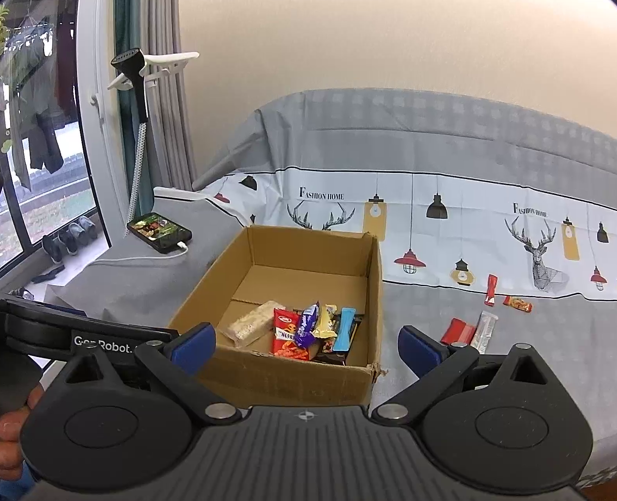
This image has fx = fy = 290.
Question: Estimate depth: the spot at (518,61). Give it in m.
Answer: About 0.64 metres.

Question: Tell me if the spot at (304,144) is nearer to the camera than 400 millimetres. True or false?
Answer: False.

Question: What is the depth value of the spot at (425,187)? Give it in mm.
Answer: About 727 millimetres.

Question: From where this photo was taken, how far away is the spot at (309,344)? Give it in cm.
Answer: About 44 centimetres.

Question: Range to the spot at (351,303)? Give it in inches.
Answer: About 22 inches.

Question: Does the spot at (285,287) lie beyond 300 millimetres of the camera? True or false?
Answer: True.

